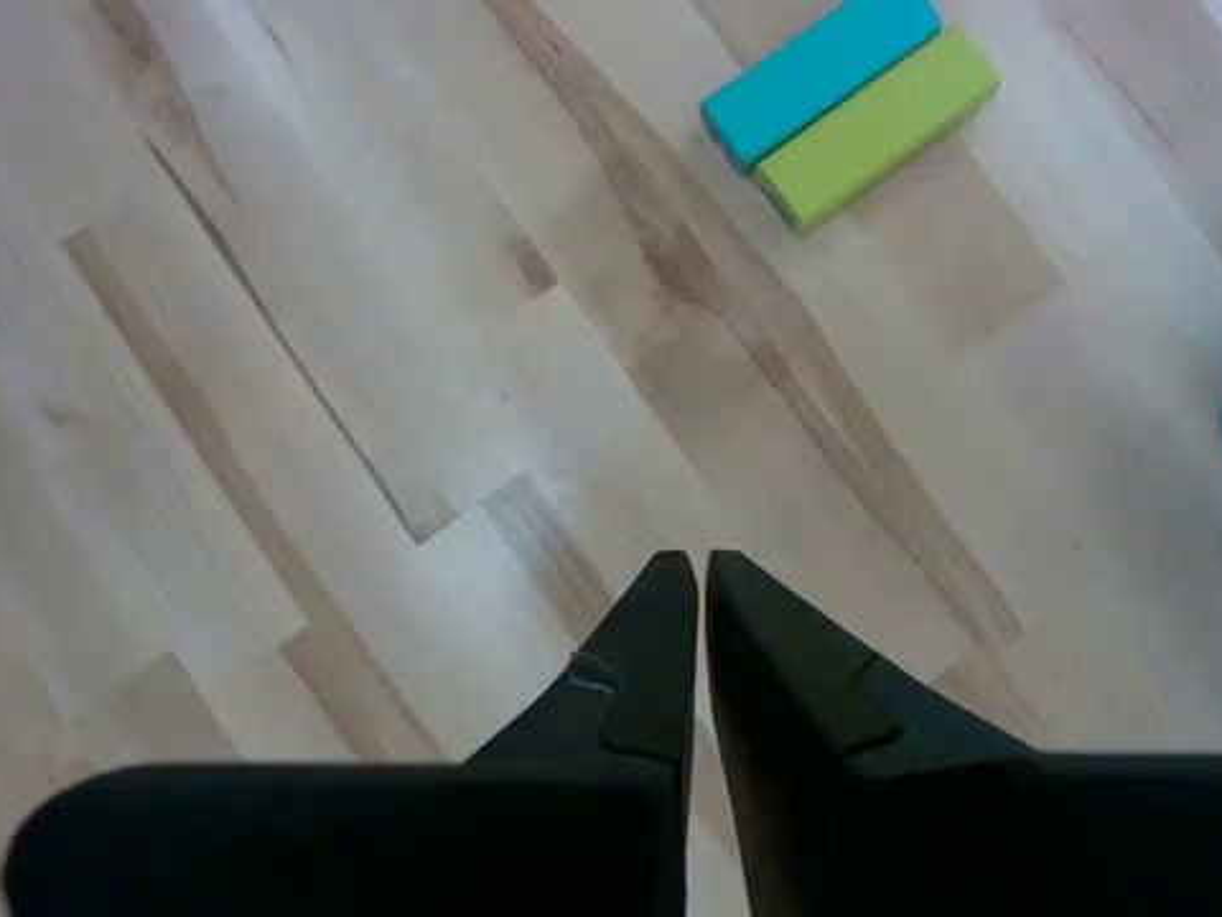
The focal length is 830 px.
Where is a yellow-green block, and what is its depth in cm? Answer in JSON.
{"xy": [912, 103], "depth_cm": 25.2}
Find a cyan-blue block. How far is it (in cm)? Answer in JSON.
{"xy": [879, 42], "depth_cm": 25.4}
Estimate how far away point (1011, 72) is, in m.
0.265
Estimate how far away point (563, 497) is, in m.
0.268
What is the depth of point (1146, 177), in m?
0.262
